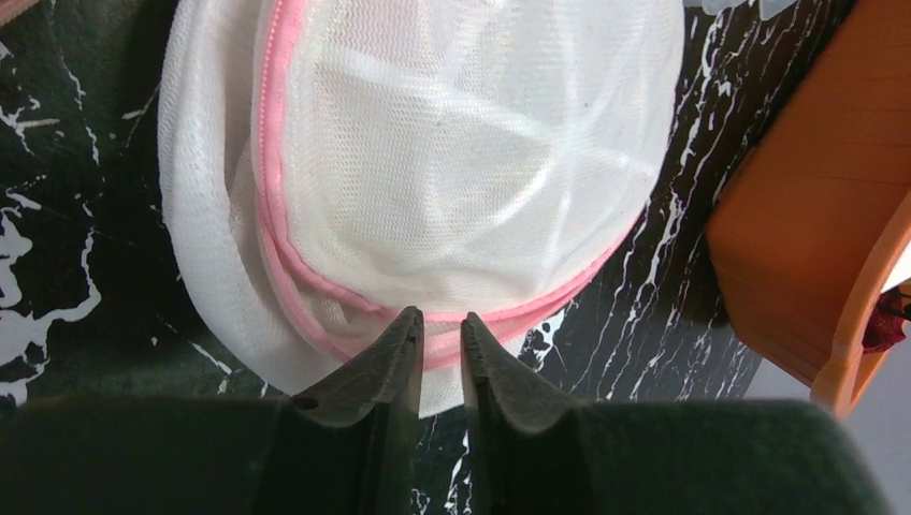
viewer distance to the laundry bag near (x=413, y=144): 10.7 centimeters.
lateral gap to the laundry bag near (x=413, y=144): Left: 0.5 centimeters.
